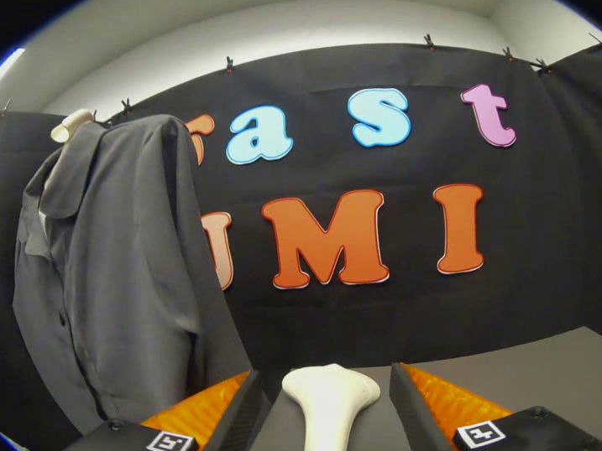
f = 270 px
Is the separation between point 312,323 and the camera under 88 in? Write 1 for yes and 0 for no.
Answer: 1
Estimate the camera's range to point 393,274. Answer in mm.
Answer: 862 mm
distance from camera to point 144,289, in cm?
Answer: 21.0 cm
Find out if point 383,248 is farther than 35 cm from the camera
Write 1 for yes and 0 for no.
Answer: 1
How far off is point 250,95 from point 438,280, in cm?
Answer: 104.9 cm
